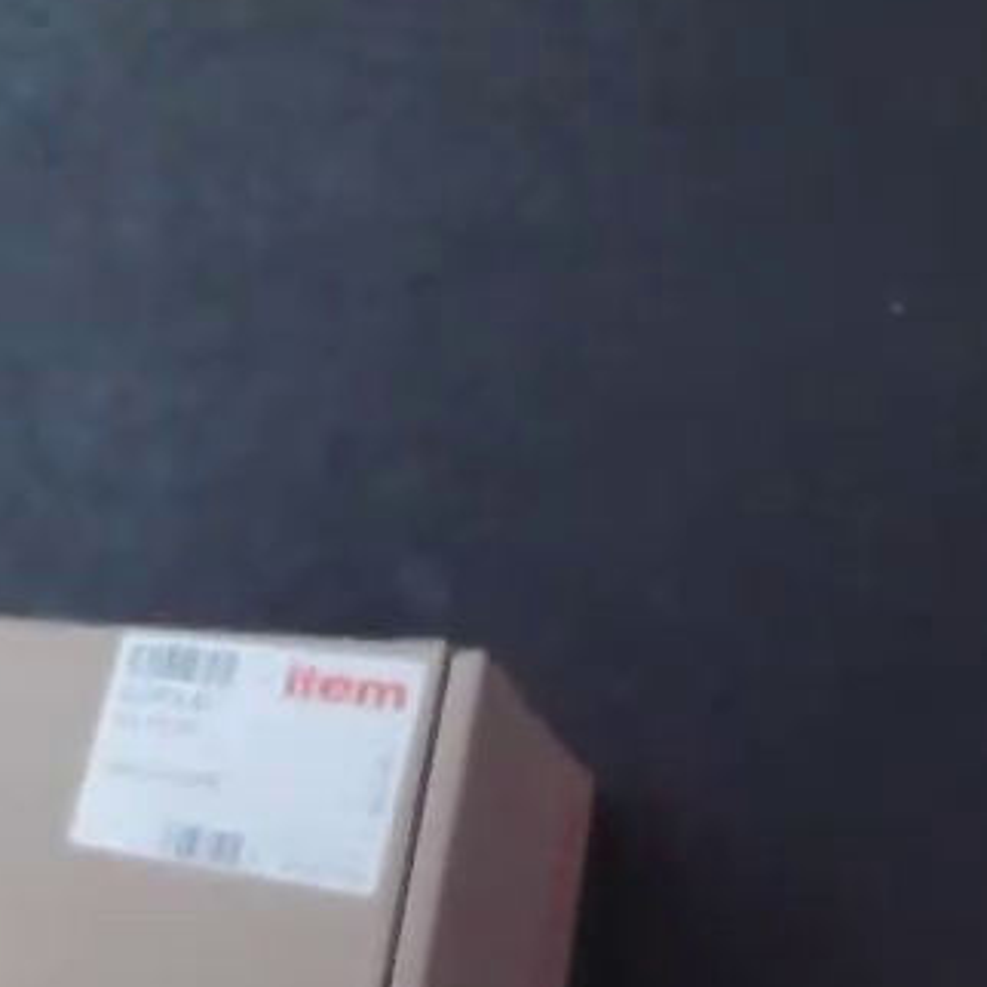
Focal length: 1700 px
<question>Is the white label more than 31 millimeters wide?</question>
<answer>Yes.</answer>
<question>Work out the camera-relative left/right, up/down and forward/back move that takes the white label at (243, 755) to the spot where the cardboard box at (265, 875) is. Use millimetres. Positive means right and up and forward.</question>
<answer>[6, -22, -11]</answer>
